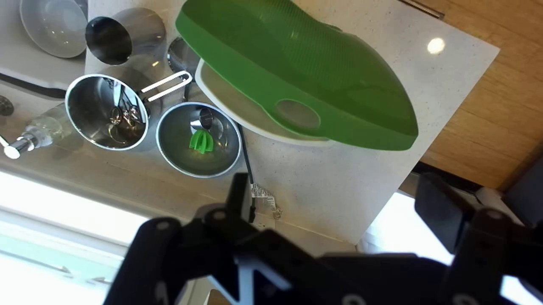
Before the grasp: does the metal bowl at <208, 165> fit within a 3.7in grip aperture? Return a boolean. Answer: False
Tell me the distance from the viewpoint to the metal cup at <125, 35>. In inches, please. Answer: 20.6in
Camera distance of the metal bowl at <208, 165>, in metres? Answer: 0.772m
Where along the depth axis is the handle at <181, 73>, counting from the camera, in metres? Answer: 0.595m
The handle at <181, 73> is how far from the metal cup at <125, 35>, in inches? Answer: 4.4in
